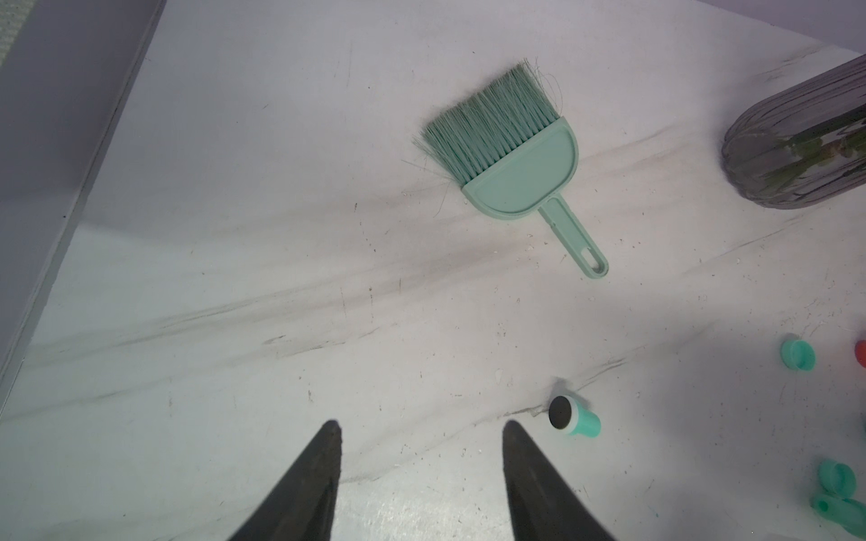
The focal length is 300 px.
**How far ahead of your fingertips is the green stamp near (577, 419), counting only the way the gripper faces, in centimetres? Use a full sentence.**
Looking down the gripper's axis, the fingertips are behind the green stamp near (577, 419) by 9.2 cm.

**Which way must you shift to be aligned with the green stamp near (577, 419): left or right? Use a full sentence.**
The lateral correction needed for the green stamp near (577, 419) is to the right.

